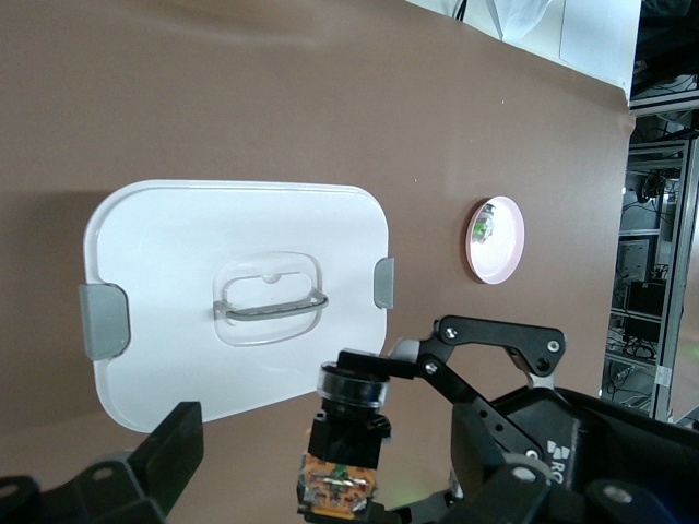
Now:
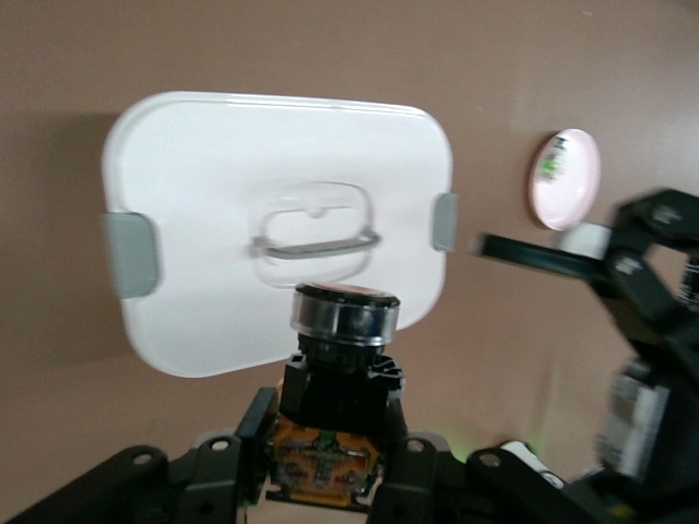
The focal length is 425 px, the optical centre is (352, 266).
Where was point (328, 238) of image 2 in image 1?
[282, 300]
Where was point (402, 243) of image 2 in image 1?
[348, 303]
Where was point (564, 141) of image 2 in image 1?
[492, 207]
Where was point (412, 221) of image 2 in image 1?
[356, 283]
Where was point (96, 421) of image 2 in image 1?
[50, 485]
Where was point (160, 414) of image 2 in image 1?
hidden
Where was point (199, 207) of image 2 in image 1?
[167, 277]
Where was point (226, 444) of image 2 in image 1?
on the gripper
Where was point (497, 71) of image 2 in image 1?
[430, 149]
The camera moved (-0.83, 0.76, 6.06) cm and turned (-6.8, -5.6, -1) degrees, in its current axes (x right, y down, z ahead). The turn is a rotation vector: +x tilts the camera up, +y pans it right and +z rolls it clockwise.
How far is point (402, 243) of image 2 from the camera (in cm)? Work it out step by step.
In image 1: (348, 303)
Lens distortion: small
With the camera's turn undone = (348, 303) rotated by (6.8, 5.6, 1) degrees = (389, 253)
Shift in x = 389 - 402 = -13 px
Pixels from centre = 389 - 352 = 37 px
Depth = (focal length * move right - pixels from centre * move ahead) / shift = (425 * (-0.83) - 37 * 6.06) / (-13) = (-352.75 - 224.22) / (-13) = -576.97 / (-13) = 44.4 cm
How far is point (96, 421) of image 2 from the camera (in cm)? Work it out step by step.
In image 1: (50, 485)
Lens distortion: small
With the camera's turn undone = (50, 485) rotated by (6.8, 5.6, 1) degrees = (118, 410)
Shift in x = 118 - 96 = 22 px
Pixels from centre = 118 - 352 = -234 px
Depth = (focal length * move right - pixels from centre * move ahead) / shift = (425 * (-0.83) - (-234) * 6.06) / 22 = (-352.75 - (-1418.04)) / 22 = 1065.29 / 22 = 48.4 cm
